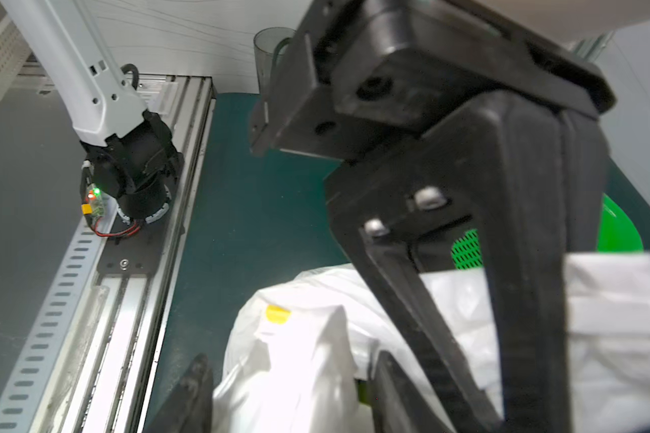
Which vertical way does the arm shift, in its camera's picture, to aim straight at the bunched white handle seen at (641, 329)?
up

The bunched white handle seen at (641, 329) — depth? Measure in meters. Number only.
0.062

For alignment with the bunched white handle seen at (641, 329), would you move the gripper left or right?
right

